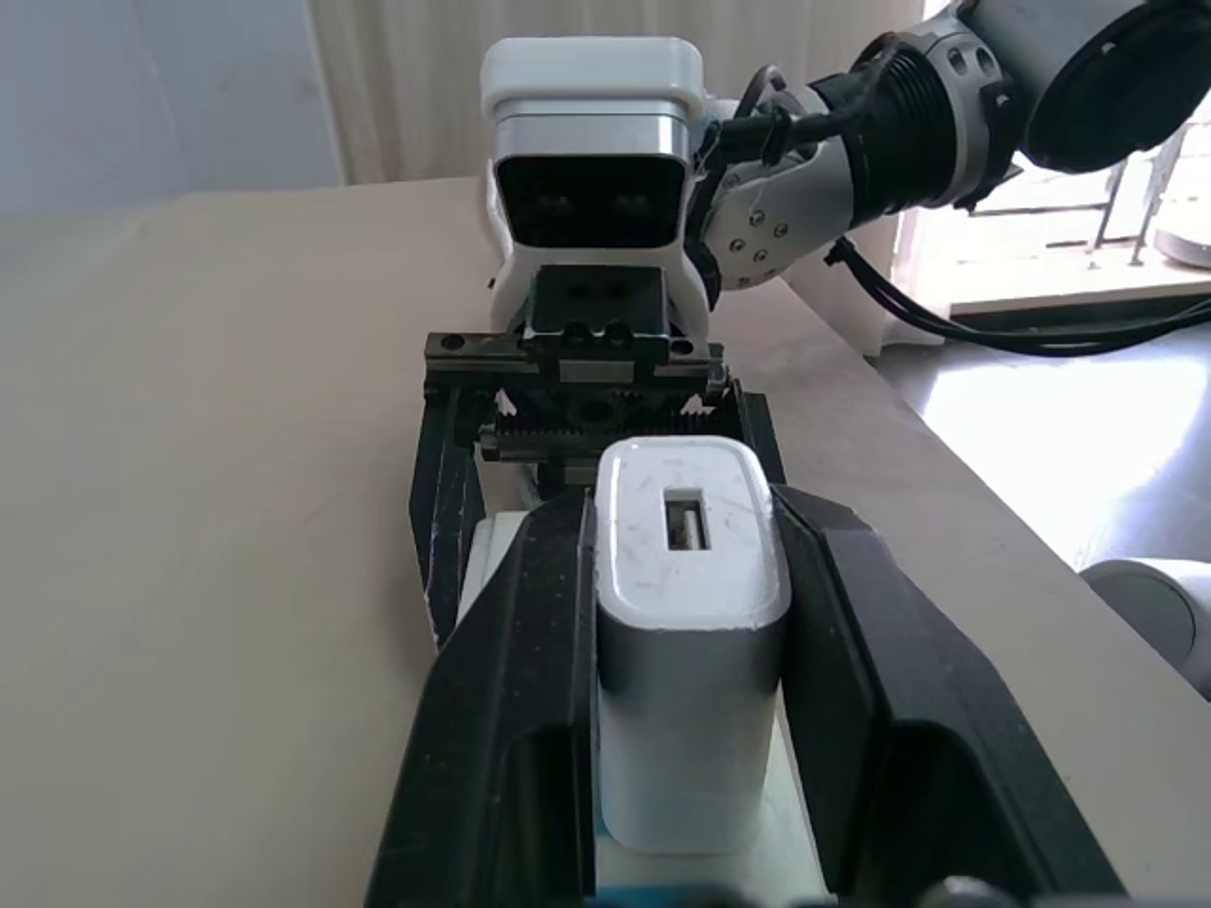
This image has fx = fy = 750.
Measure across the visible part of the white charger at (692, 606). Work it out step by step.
True span ≈ 5.7 cm
Edges: (692, 437), (692, 854)
Apparent span = 854 - 437 = 417 px
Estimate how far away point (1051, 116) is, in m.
0.234
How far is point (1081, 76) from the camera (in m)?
0.223
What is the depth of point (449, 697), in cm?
6.2
